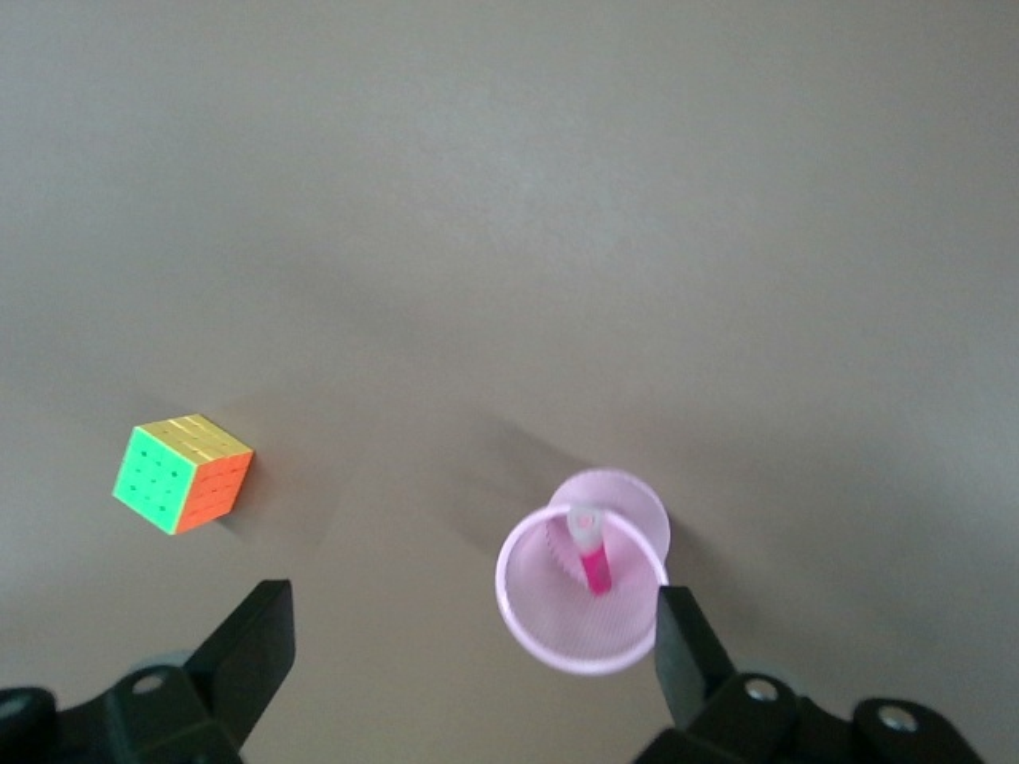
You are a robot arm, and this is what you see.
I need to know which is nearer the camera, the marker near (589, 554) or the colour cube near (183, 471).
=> The marker is nearer.
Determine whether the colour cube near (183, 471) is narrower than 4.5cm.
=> no
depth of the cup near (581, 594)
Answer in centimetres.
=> I'd estimate 39cm.
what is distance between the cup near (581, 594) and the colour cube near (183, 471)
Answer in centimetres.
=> Looks like 29cm.
